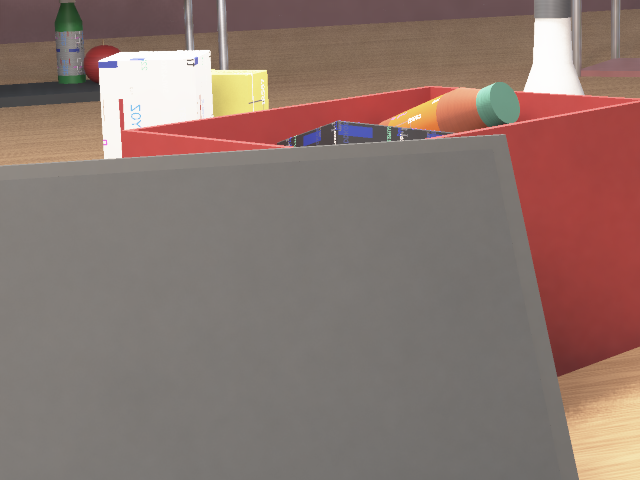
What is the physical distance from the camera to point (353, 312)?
789mm

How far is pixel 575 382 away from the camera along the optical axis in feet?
3.35

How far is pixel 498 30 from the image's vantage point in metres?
4.28

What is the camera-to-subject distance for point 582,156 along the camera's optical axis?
40.36 inches

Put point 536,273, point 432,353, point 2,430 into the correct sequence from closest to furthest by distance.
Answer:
point 2,430, point 432,353, point 536,273

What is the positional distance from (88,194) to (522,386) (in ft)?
0.77

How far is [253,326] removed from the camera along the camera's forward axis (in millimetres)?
778

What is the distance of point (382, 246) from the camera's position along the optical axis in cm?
80.6

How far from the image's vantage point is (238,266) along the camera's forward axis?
78.9cm

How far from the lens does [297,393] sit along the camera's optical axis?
2.517 feet

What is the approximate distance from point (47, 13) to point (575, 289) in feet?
11.77

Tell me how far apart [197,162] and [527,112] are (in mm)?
403

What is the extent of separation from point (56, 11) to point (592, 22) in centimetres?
150.5

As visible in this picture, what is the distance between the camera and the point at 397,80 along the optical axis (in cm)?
301.4

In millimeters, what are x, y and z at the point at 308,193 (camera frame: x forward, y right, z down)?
(811, -6, -24)

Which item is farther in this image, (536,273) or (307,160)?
(536,273)

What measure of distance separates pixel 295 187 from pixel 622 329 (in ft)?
1.18

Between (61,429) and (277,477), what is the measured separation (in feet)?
0.34

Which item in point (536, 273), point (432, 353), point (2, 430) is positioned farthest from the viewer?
point (536, 273)

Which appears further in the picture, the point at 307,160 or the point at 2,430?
the point at 307,160

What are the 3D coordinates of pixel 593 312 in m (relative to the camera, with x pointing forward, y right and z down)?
(1.054, 0.182, 0.048)

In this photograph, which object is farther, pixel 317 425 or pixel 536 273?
pixel 536 273

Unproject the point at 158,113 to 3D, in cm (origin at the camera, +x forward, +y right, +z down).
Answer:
(116.6, -11.9, -9.3)
